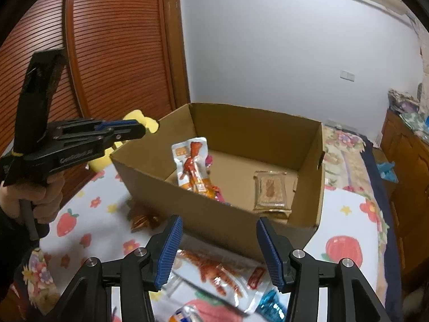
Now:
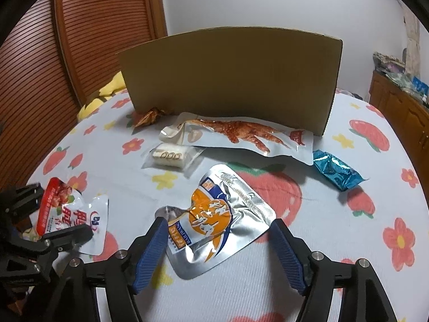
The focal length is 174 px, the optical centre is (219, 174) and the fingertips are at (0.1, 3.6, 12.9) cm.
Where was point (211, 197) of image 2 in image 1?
out of view
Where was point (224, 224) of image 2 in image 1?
out of view
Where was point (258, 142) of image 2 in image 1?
[220, 286]
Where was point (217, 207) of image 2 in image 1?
out of view
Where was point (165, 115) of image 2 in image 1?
[157, 221]
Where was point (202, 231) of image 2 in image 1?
out of view
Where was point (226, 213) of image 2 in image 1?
out of view
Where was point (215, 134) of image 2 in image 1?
[191, 267]
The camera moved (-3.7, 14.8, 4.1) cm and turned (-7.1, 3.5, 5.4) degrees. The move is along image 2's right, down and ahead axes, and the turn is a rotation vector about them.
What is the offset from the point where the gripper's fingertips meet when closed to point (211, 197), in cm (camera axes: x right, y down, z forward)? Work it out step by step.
Match in image 1: out of view, so can't triangulate
Estimated depth ≈ 13.2 cm
Right of the camera = (x - centre x) · depth / focal length = (211 - 219) · 13.2 / 174 = -0.6 cm
Down from the camera = (y - centre y) · depth / focal length = (197 - 174) · 13.2 / 174 = 1.7 cm
Offset = (right, down, depth) - fingertips = (-0.6, 1.7, 13.2) - (0.1, 3.6, 12.9) = (-0.7, -1.9, 0.3) cm
Would the fingertips close on that exact spot? maybe
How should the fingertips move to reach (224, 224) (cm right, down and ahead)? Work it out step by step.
Match in image 1: out of view, so can't triangulate
Estimated depth ≈ 12.1 cm
Right of the camera = (x - centre x) · depth / focal length = (224 - 219) · 12.1 / 174 = 0.3 cm
Down from the camera = (y - centre y) · depth / focal length = (224 - 174) · 12.1 / 174 = 3.5 cm
Offset = (right, down, depth) - fingertips = (0.3, 3.5, 12.1) - (0.1, 3.6, 12.9) = (0.2, -0.1, -0.8) cm
Would the fingertips close on that exact spot? yes
